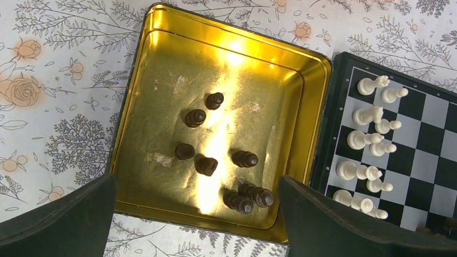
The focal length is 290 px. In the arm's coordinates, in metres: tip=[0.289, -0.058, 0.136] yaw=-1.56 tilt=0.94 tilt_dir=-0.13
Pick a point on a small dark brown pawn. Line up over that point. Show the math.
Small dark brown pawn: pixel (216, 99)
Where the gripper would land: (175, 171)
Gap right in the picture ≈ 0.037 m
Gap up in the picture ≈ 0.069 m
Picture right, in the arm's axes = (cos(yaw), sin(yaw)) = (cos(-1.56), sin(-1.56)) = (0.011, -1.000)
Picture up, in the arm's axes = (-sin(yaw), cos(yaw)) = (1.000, 0.011)
Move = gap right × picture right + gap up × picture up = 0.037 × (0.011, -1.000) + 0.069 × (1.000, 0.011) = (0.069, -0.036) m
Goal = tip + move = (0.289, -0.058) + (0.069, -0.036) = (0.358, -0.094) m
Distance to move = √(0.069² + (-0.036)²) = 0.078 m
Lined up before the move (within 0.02 m)? 0.078 ≥ 0.02, so no
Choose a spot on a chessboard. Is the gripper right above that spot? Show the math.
Chessboard: pixel (432, 169)
Where the gripper would land: (175, 171)
Gap right in the picture ≈ 0.281 m
Gap up in the picture ≈ 0.002 m
Picture right, in the arm's axes = (cos(yaw), sin(yaw)) = (cos(-1.56), sin(-1.56)) = (0.011, -1.000)
Picture up, in the arm's axes = (-sin(yaw), cos(yaw)) = (1.000, 0.011)
Move = gap right × picture right + gap up × picture up = 0.281 × (0.011, -1.000) + 0.002 × (1.000, 0.011) = (0.005, -0.281) m
Goal = tip + move = (0.289, -0.058) + (0.005, -0.281) = (0.294, -0.339) m
Distance to move = √(0.005² + (-0.281)²) = 0.281 m
Lined up (within 0.02 m)? 0.281 ≥ 0.02, so no
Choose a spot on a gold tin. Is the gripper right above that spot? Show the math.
Gold tin: pixel (202, 57)
Where the gripper would land: (175, 171)
Gap right in the picture ≈ 0.024 m
Gap up in the picture ≈ 0.111 m
Picture right, in the arm's axes = (cos(yaw), sin(yaw)) = (cos(-1.56), sin(-1.56)) = (0.011, -1.000)
Picture up, in the arm's axes = (-sin(yaw), cos(yaw)) = (1.000, 0.011)
Move = gap right × picture right + gap up × picture up = 0.024 × (0.011, -1.000) + 0.111 × (1.000, 0.011) = (0.111, -0.023) m
Goal = tip + move = (0.289, -0.058) + (0.111, -0.023) = (0.400, -0.081) m
Distance to move = √(0.111² + (-0.023)²) = 0.113 m
Lined up (within 0.02 m)? 0.113 ≥ 0.02, so no
